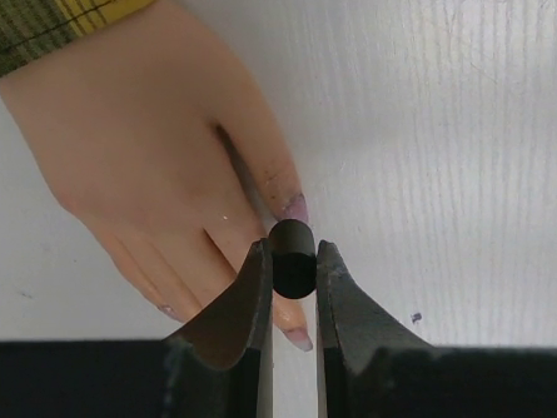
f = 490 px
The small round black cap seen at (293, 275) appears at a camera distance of 0.140 m.
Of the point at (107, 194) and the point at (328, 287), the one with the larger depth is the point at (107, 194).
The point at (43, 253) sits 0.226 m from the camera.
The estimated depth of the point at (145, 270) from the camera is 0.202 m.
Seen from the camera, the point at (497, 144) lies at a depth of 0.181 m.
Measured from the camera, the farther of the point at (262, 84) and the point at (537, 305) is the point at (537, 305).
